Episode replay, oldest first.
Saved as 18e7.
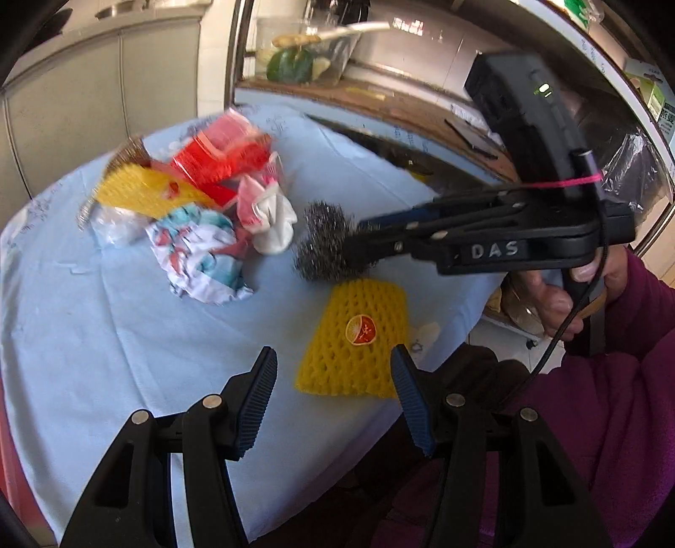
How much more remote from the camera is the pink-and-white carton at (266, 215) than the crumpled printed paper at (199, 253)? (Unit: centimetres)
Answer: 3.4cm
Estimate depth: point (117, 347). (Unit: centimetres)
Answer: 12.3cm
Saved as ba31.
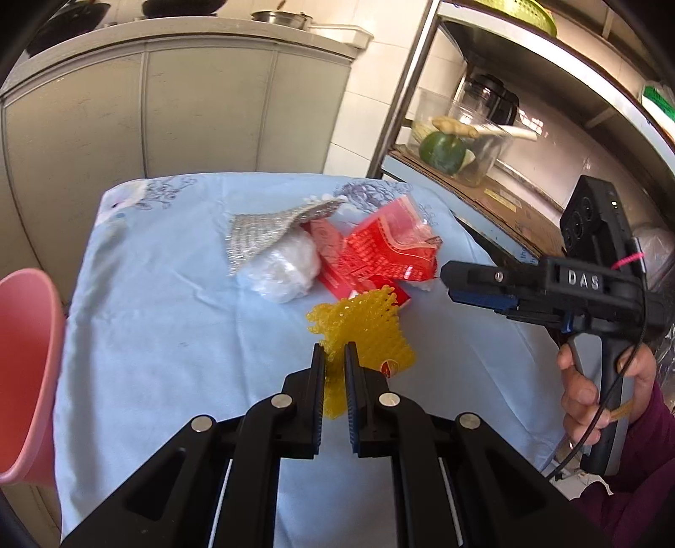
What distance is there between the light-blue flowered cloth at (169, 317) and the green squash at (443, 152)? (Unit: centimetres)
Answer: 50.9cm
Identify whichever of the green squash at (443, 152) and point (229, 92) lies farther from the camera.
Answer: point (229, 92)
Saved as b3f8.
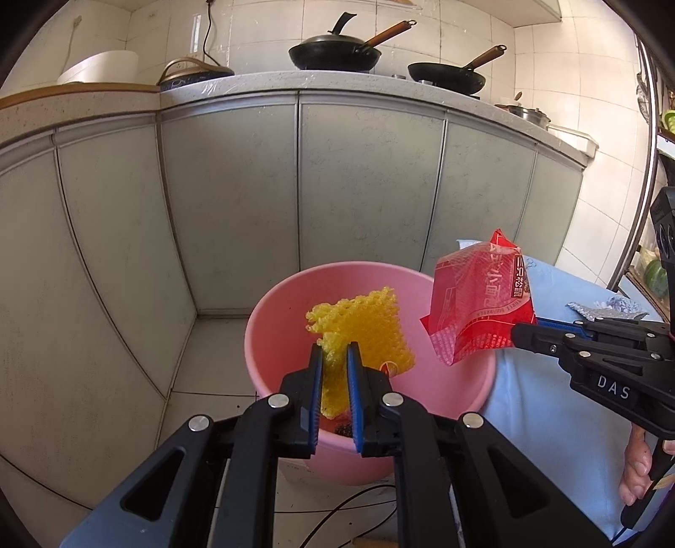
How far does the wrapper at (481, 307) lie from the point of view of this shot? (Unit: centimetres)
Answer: 15.9cm
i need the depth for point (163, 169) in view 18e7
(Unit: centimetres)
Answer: 19.7cm
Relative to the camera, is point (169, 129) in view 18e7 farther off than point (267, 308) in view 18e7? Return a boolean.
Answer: true
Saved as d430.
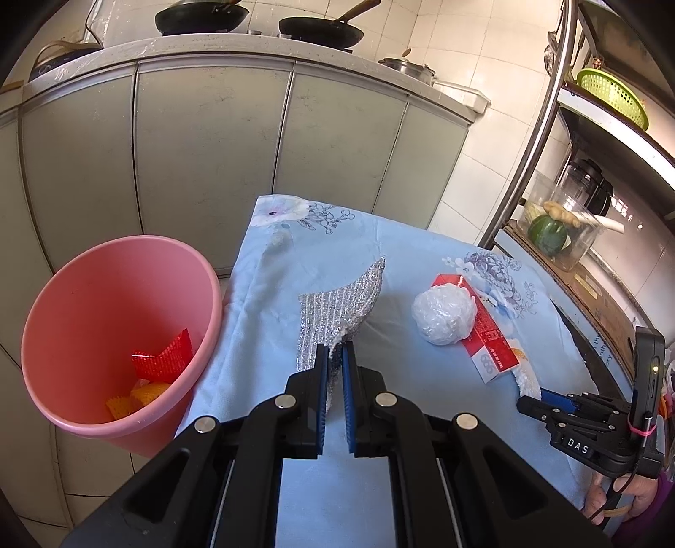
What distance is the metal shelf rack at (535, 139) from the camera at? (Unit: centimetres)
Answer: 36.7cm
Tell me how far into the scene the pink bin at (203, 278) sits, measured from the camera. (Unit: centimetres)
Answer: 22.5cm
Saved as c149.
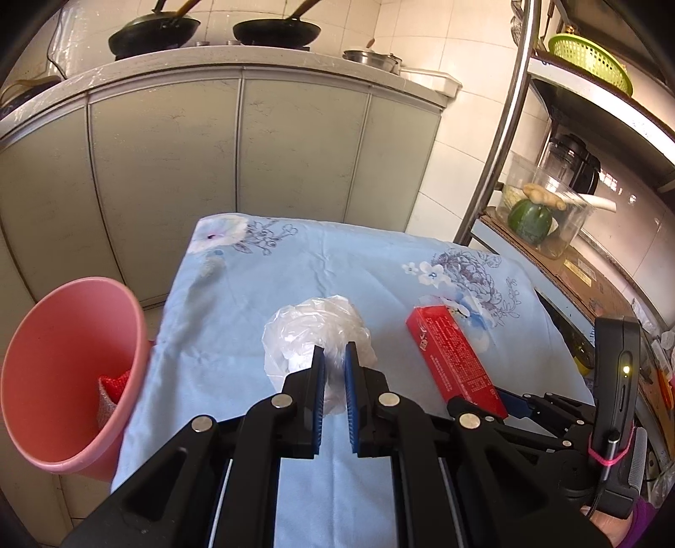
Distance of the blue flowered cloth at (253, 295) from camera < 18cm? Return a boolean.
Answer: false
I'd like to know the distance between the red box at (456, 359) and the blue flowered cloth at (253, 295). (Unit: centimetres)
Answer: 20.1cm
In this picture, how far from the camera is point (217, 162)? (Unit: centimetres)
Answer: 56.7cm
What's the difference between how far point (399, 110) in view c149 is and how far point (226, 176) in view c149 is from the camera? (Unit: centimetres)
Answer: 12.1cm
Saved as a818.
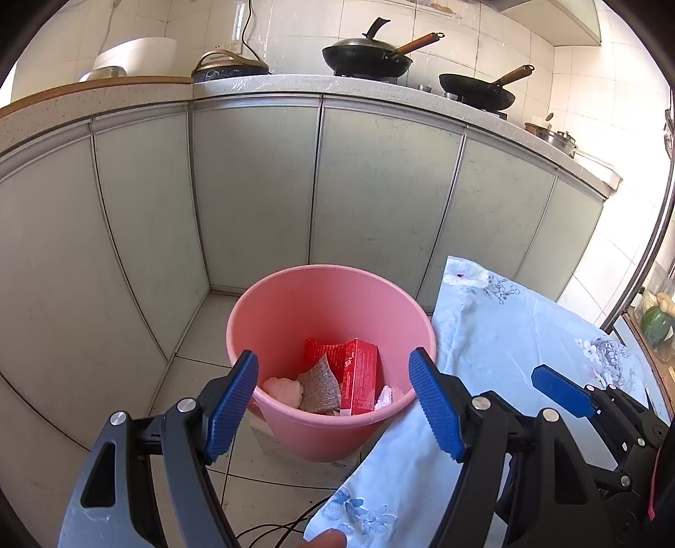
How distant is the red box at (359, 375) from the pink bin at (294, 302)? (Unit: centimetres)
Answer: 13.4cm
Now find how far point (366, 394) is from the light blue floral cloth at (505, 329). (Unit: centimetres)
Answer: 21.7cm
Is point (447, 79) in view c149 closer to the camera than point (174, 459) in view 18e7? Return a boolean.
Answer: false
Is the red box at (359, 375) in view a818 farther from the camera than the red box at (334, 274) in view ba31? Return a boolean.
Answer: true
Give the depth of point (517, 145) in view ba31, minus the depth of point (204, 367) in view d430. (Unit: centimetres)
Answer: 41.2cm
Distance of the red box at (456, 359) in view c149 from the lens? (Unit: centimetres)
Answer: 20.5cm
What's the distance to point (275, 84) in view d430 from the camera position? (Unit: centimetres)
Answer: 49.0cm
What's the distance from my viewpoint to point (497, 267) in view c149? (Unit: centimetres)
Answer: 36.9cm
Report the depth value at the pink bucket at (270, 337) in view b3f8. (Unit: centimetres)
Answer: 23.6cm
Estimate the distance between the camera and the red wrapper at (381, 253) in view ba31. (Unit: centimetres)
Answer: 22.3cm
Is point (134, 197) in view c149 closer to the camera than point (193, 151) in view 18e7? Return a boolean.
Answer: false
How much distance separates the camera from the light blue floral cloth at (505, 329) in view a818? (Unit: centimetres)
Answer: 30.6cm
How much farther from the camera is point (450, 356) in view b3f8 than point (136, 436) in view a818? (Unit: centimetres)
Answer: 10.7cm
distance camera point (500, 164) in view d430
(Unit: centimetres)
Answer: 78.5cm
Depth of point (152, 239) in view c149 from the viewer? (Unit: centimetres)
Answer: 58.7cm
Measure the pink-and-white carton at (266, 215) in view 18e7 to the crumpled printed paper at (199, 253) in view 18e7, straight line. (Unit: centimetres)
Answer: 5.5cm
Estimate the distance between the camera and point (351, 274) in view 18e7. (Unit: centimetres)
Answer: 17.9cm
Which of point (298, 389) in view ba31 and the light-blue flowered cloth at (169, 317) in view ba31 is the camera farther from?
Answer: the light-blue flowered cloth at (169, 317) in view ba31
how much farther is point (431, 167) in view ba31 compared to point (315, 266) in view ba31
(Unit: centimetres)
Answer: 27.4cm
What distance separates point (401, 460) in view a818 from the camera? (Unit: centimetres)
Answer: 16.3cm
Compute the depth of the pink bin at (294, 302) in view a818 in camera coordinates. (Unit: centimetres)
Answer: 36.1cm
